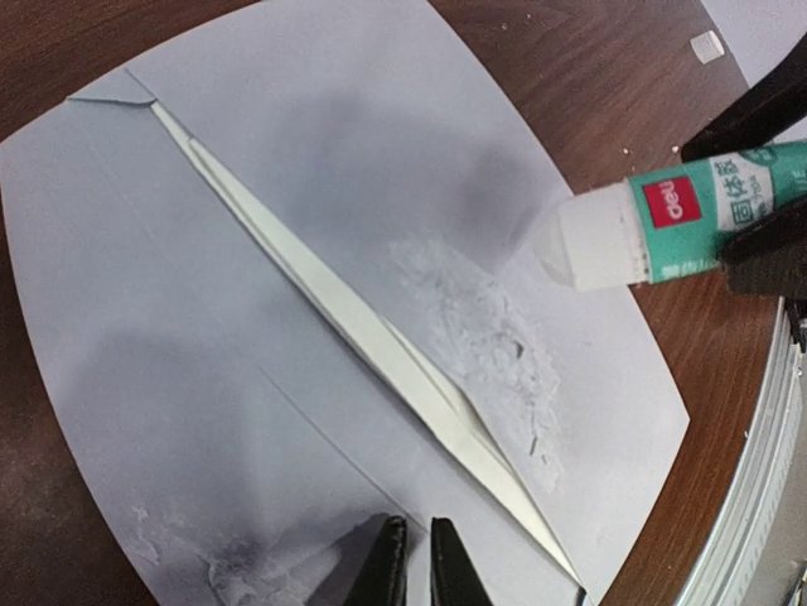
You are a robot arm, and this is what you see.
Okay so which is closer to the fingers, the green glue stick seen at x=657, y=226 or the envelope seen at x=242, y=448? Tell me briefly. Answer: Pretty sure it's the envelope.
